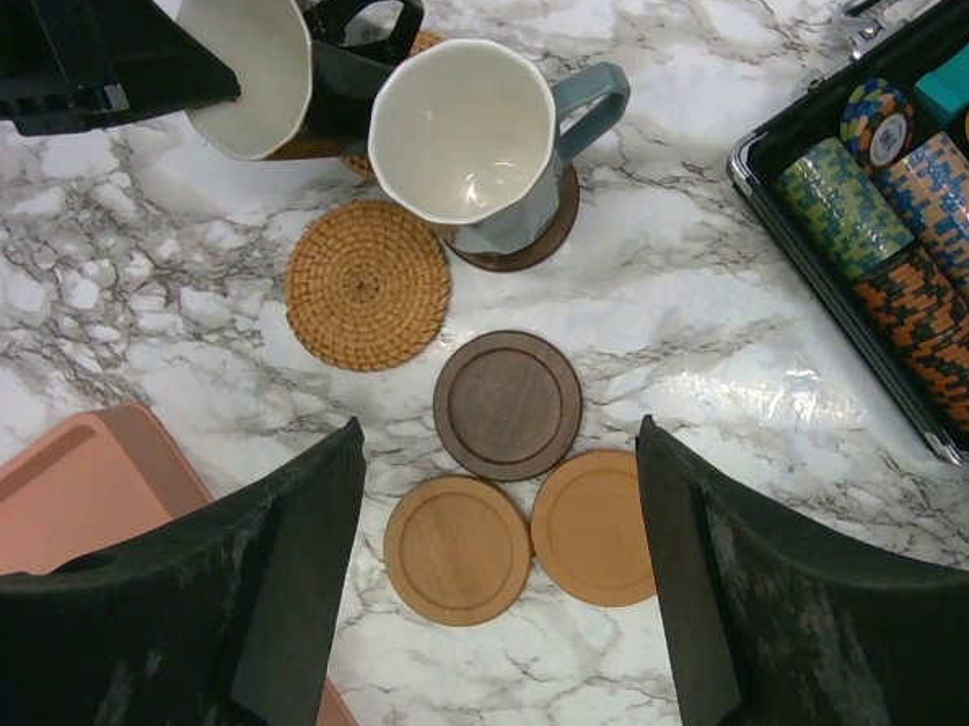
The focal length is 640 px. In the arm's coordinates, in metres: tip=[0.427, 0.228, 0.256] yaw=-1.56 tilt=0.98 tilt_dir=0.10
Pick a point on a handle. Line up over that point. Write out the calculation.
Handle: at (603, 85)
Where the gripper would land: (570, 429)
Offset right in the picture ≈ 0.026 m
Offset up in the picture ≈ 0.152 m
Picture right, in the arm's axes = (cos(yaw), sin(yaw)) = (cos(-1.56), sin(-1.56)) = (0.011, -1.000)
Picture up, in the arm's axes = (-sin(yaw), cos(yaw)) = (1.000, 0.011)
Move = offset right × picture right + offset up × picture up = 0.026 × (0.011, -1.000) + 0.152 × (1.000, 0.011) = (0.152, -0.024) m
Goal = tip + move = (0.427, 0.228) + (0.152, -0.024) = (0.579, 0.204) m
Length of the move = √(0.152² + (-0.024)²) = 0.154 m
Lined up before moving (within 0.02 m)? 0.154 ≥ 0.02, so no
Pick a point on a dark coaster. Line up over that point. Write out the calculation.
Dark coaster: at (508, 394)
Where the gripper would land: (570, 429)
Offset right in the picture ≈ -0.036 m
Offset up in the picture ≈ 0.021 m
Picture right, in the arm's axes = (cos(yaw), sin(yaw)) = (cos(-1.56), sin(-1.56)) = (0.011, -1.000)
Picture up, in the arm's axes = (-sin(yaw), cos(yaw)) = (1.000, 0.011)
Move = offset right × picture right + offset up × picture up = -0.036 × (0.011, -1.000) + 0.021 × (1.000, 0.011) = (0.021, 0.036) m
Goal = tip + move = (0.427, 0.228) + (0.021, 0.036) = (0.448, 0.264) m
Length of the move = √(0.021² + 0.036²) = 0.042 m
Lined up before moving (within 0.02 m)? 0.042 ≥ 0.02, so no
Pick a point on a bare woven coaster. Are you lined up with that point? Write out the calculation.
Bare woven coaster: at (367, 274)
Where the gripper would land: (570, 429)
Offset right in the picture ≈ -0.124 m
Offset up in the picture ≈ 0.097 m
Picture right, in the arm's axes = (cos(yaw), sin(yaw)) = (cos(-1.56), sin(-1.56)) = (0.011, -1.000)
Picture up, in the arm's axes = (-sin(yaw), cos(yaw)) = (1.000, 0.011)
Move = offset right × picture right + offset up × picture up = -0.124 × (0.011, -1.000) + 0.097 × (1.000, 0.011) = (0.096, 0.125) m
Goal = tip + move = (0.427, 0.228) + (0.096, 0.125) = (0.523, 0.353) m
Length of the move = √(0.096² + 0.125²) = 0.158 m
Lined up (within 0.02 m)? 0.158 ≥ 0.02, so no
